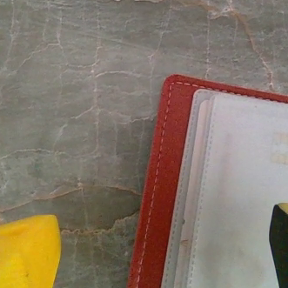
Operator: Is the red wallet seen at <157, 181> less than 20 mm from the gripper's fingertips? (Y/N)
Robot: N
